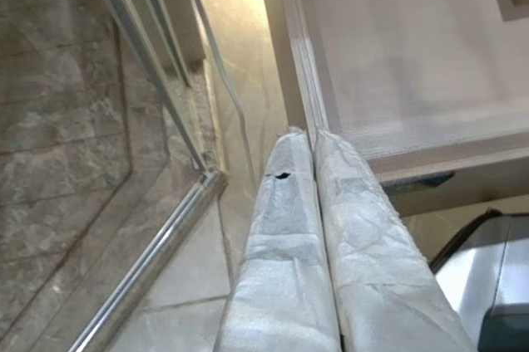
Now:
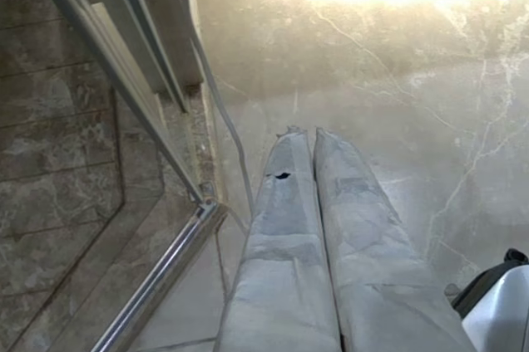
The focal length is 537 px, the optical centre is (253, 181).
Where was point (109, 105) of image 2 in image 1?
[117, 81]
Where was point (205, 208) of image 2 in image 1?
[207, 176]
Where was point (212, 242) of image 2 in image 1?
[214, 209]
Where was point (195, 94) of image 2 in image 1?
[197, 70]
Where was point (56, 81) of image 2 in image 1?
[67, 59]
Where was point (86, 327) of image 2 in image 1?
[96, 286]
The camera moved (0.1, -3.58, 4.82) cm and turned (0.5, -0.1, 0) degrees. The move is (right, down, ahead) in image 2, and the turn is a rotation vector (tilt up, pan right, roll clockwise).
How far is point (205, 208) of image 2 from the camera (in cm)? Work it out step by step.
In image 1: (207, 176)
Lens distortion: small
With the camera's turn undone = (207, 176) rotated by (-0.5, 0.1, 0) degrees = (208, 181)
Shift in y = 181 - 208 = -27 px
Pixels from centre = 181 - 181 = 0 px
Depth = (focal length · move down - pixels from centre · move ahead) / shift = (537 · (-3.58) - 0 · 4.82) / (-27) = (-1922.46 - 0) / (-27) = -1922.46 / (-27) = 71.2 cm
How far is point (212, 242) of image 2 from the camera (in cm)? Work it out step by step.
In image 1: (214, 209)
Lens distortion: small
With the camera's turn undone = (214, 209) rotated by (-0.5, 0.1, 0) degrees = (215, 214)
Shift in y = 214 - 242 = -28 px
Pixels from centre = 214 - 181 = 33 px
Depth = (focal length · move down - pixels from centre · move ahead) / shift = (537 · (-3.58) - 33 · 4.82) / (-28) = (-1922.46 - 159.06) / (-28) = -2081.52 / (-28) = 74.3 cm
